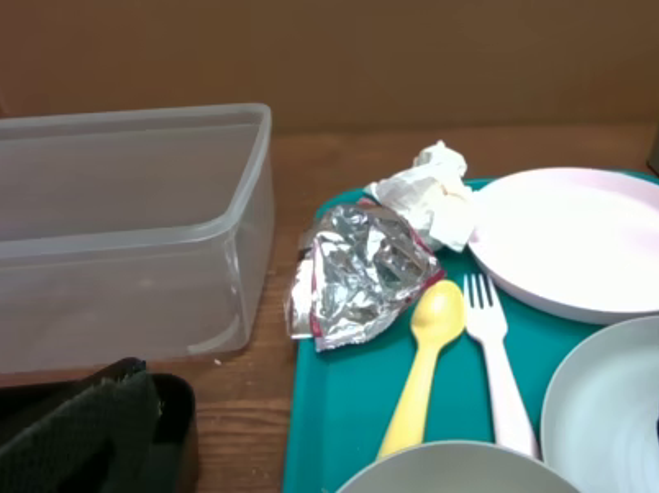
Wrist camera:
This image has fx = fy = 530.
Compute the lateral displacement of the bowl near (x=464, y=467) from the center of the fingertips. (in mm) Use a full sentence.

Laterally, the bowl near (x=464, y=467) lies away from the gripper tips by 22 millimetres to the right.

Tell the distance of the fingers tips to the white napkin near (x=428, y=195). (in mm) Use a full sentence.

From the fingertips, the distance to the white napkin comes to 284 millimetres.

how far do the fingers have to go forward to get to the bowl near (x=464, y=467)
(in mm) Use a full sentence.

For the fingertips to be even with the bowl near (x=464, y=467), the arm must advance 72 millimetres.

